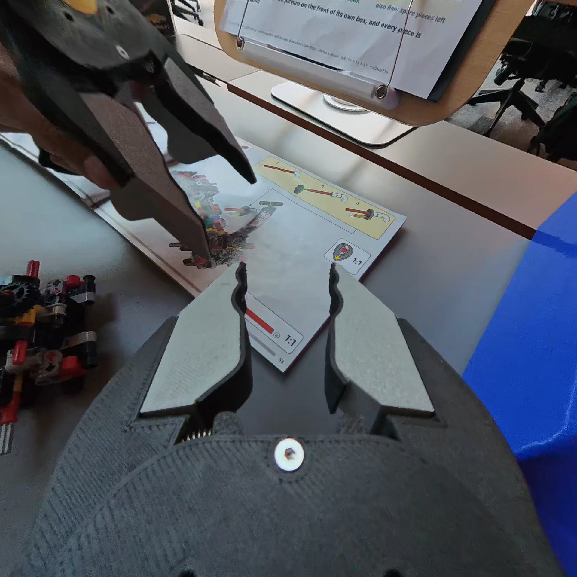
Looking through the camera, the point at (104, 262) is about 212 mm away.
From where the picture was taken, the point at (219, 14) is about 313 mm away.
Seen from the camera, of the point at (438, 146) and the point at (402, 6) the further one is the point at (438, 146).
